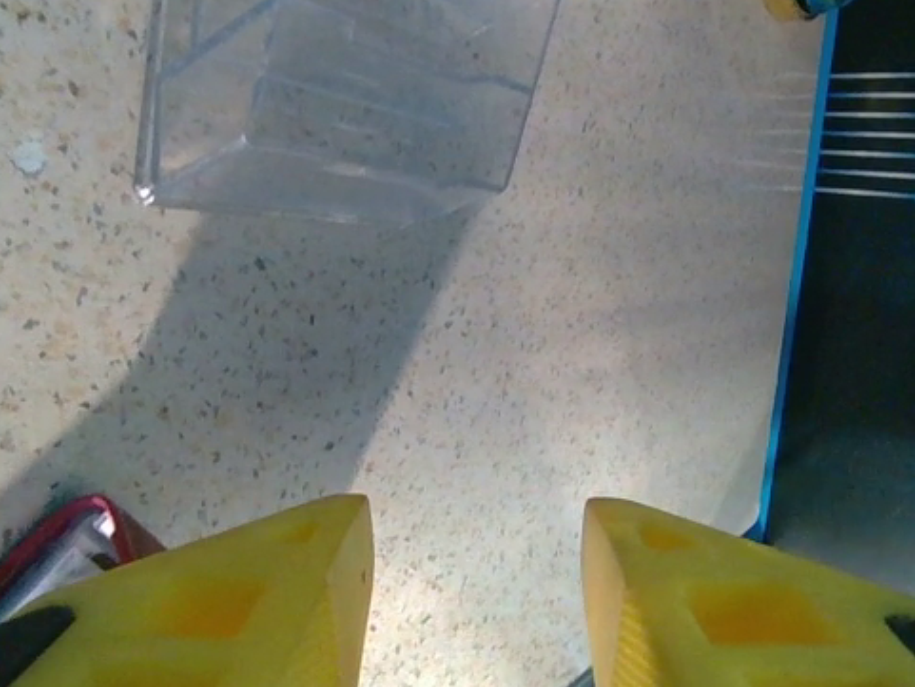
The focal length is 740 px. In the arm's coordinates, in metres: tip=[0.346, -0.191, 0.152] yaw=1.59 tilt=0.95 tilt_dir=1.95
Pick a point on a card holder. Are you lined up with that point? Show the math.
Card holder: at (0, 596)
Going straight down, the gripper lands at: (20, 341)
Error right in the picture ≈ -0.011 m
Error up in the picture ≈ -0.064 m
Picture right, in the arm's axes = (cos(yaw), sin(yaw)) = (cos(1.59), sin(1.59)) = (-0.019, 1.000)
Picture up, in the arm's axes = (-sin(yaw), cos(yaw)) = (-1.000, -0.019)
Move = error right × picture right + error up × picture up = -0.011 × (-0.019, 1.000) + (-0.064) × (-1.000, -0.019) = (0.064, -0.010) m
Goal = tip + move = (0.346, -0.191) + (0.064, -0.010) = (0.410, -0.201) m
Distance to move = √(0.064² + (-0.010)²) = 0.065 m
Lined up (within 0.02 m)? 0.065 ≥ 0.02, so no
